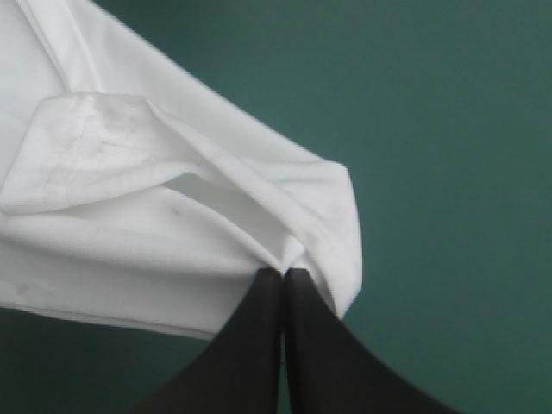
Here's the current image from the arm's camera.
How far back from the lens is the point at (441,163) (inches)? 12
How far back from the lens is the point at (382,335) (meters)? 0.28
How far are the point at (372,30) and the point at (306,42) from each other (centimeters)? 5
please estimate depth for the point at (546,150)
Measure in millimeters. 304
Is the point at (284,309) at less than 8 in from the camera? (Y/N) Y
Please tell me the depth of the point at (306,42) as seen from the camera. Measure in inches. 12
